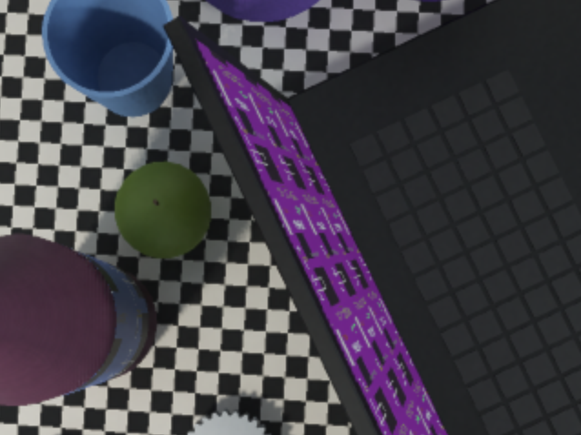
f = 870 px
Q1. I'd like the distance from the camera to the cup at (112, 39). I need it in millimetres.
A1. The depth is 565 mm.

Q2. Depth to the point at (401, 171), please. I need it in millimetres.
A2. Roughly 561 mm.

Q3. How far from the camera would you say the point at (570, 33) is? I need it in millimetres.
A3. Somewhere near 575 mm.

Q4. How much distance lies between the cup at (112, 39) and the point at (210, 186), point to point? I need it in millimetres.
A4. My estimate is 114 mm.

Q5. Depth of the point at (494, 201) from the viewer? I need it in millimetres.
A5. The point at (494, 201) sits about 560 mm away.

Q6. distance camera the point at (412, 281)
I need it in millimetres.
A6. Depth: 553 mm.

